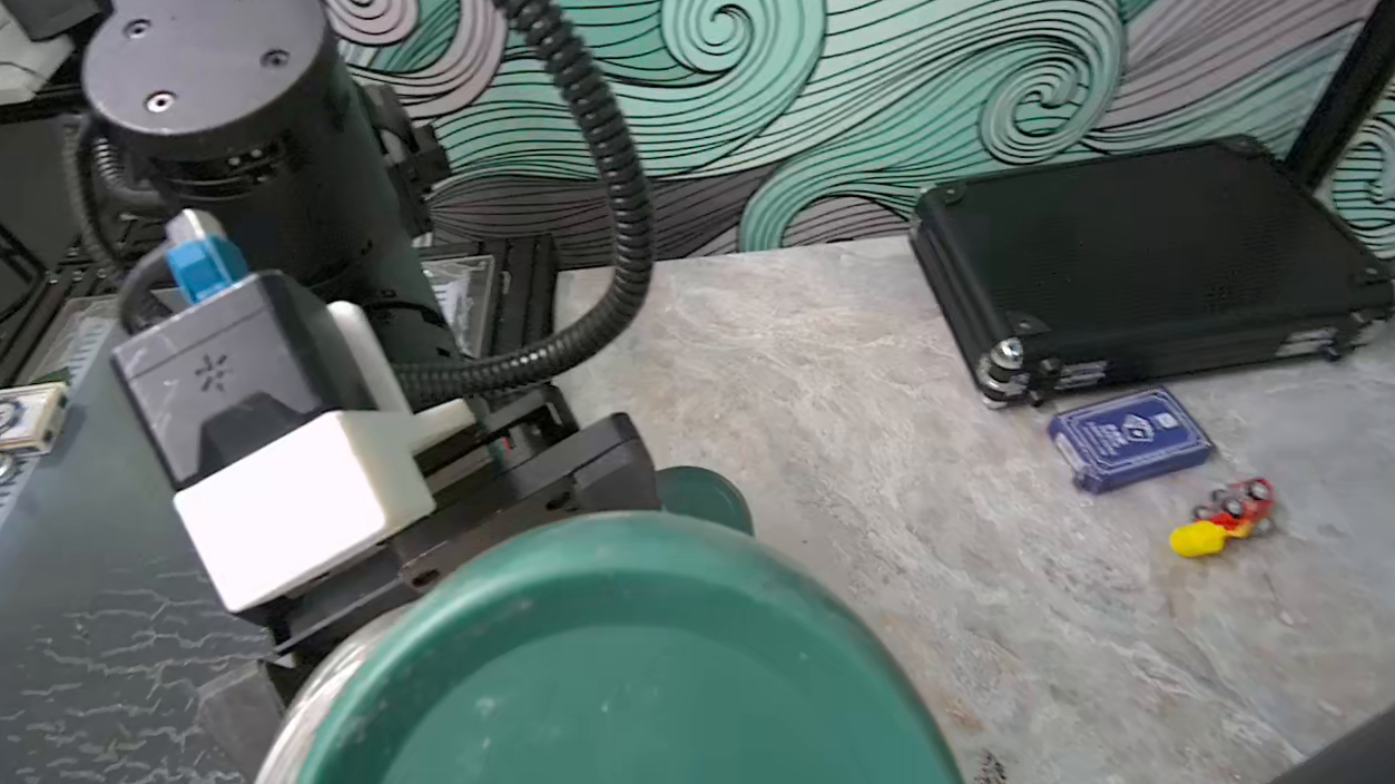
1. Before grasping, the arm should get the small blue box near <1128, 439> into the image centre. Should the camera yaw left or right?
right
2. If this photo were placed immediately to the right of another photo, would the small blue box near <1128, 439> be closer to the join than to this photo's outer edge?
no
